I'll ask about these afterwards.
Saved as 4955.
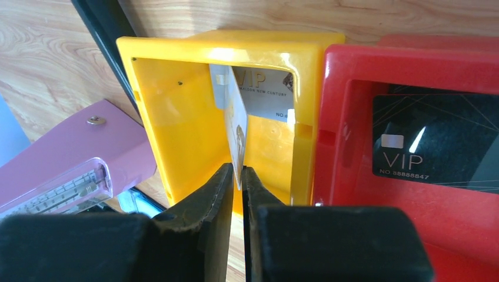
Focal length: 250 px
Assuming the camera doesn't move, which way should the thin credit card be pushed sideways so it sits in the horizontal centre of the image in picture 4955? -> Left.
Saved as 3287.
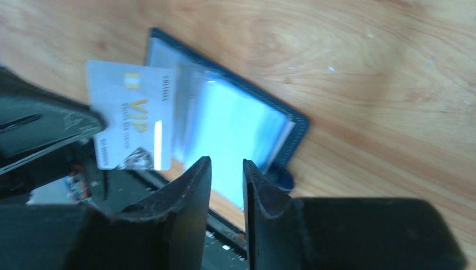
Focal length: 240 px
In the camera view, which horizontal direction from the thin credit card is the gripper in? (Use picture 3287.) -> Right.
